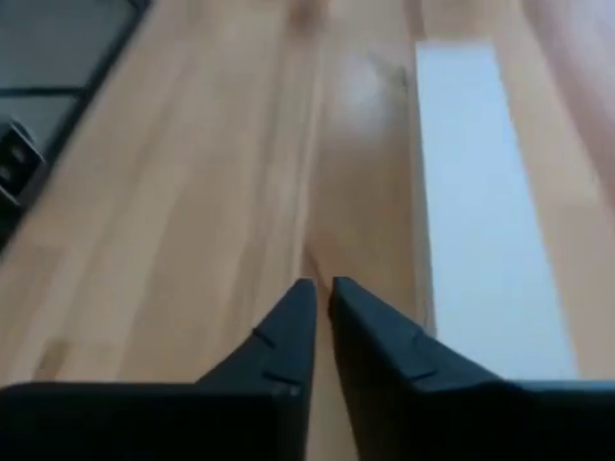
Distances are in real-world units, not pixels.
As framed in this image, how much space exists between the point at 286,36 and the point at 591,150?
0.882 feet

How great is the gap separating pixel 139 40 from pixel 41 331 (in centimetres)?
31.1

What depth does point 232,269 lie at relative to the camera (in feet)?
0.795

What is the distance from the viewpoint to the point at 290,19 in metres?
0.407

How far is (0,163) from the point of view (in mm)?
265

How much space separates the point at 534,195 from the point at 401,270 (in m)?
0.098

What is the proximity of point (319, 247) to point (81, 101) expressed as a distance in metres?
0.266

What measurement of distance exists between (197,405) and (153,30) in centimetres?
47.3

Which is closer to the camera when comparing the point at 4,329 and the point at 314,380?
the point at 314,380

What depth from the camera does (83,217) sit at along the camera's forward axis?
27.8 cm

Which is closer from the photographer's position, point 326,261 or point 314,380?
point 314,380

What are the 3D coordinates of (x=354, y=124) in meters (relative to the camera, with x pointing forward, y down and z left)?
(0.307, -0.078, -0.034)

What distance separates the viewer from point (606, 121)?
0.930 ft

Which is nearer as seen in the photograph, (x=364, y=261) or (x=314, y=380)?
(x=314, y=380)

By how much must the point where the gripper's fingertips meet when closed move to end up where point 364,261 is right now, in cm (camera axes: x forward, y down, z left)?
(12.8, -0.1, -2.4)

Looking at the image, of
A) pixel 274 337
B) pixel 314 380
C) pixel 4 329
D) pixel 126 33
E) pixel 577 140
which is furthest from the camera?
pixel 126 33

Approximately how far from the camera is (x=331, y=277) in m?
0.233

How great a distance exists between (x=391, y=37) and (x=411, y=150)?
0.145m

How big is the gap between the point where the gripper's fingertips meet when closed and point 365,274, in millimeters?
125

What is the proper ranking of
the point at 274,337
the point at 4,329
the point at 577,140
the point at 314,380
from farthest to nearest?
the point at 577,140
the point at 4,329
the point at 314,380
the point at 274,337

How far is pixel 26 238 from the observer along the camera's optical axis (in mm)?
270

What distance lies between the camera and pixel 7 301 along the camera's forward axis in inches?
9.54

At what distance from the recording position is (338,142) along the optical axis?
0.977 feet

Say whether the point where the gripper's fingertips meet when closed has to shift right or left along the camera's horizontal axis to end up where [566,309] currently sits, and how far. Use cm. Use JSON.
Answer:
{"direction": "right", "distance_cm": 12.1}

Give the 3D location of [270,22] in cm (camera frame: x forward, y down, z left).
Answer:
(40.9, -20.5, 3.6)

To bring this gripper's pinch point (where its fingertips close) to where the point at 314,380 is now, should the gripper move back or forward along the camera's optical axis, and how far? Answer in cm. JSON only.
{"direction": "forward", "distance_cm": 9.0}

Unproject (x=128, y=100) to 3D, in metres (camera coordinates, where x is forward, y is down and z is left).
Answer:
(0.354, -0.112, 0.154)
